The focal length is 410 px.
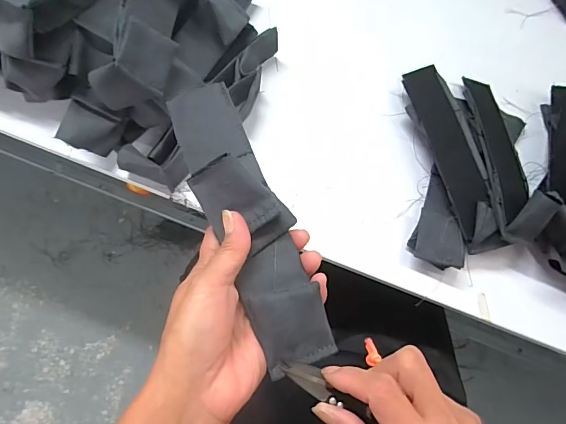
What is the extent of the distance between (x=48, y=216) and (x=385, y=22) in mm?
1049

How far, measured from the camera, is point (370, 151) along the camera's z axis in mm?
458

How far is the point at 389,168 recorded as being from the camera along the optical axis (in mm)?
452

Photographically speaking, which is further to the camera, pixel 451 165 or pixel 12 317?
pixel 12 317

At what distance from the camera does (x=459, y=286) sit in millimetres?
419

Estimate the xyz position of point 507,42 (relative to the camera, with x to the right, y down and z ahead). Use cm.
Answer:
(28.1, -21.3, 51.0)

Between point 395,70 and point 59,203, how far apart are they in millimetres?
1030

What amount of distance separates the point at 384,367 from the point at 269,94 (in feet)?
1.064

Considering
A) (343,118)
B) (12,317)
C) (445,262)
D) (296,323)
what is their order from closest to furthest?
(296,323), (445,262), (343,118), (12,317)

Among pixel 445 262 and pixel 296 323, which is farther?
pixel 445 262

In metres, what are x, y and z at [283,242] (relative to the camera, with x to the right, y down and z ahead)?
(0.000, 0.020, 0.272)

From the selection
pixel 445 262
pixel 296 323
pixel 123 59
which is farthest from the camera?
pixel 445 262

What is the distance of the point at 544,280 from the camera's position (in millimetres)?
436

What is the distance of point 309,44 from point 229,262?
1.098ft

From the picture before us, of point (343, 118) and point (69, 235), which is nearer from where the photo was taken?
point (343, 118)

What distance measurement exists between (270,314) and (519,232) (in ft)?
0.862

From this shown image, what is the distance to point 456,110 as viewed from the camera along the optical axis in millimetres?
432

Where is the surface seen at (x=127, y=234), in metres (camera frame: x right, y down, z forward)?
(-0.447, 0.064, 1.168)

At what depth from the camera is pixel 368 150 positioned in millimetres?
458

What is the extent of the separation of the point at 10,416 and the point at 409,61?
4.114 ft

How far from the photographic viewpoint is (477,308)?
418mm

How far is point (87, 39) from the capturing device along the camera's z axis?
353 mm

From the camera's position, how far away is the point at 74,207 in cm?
115.6
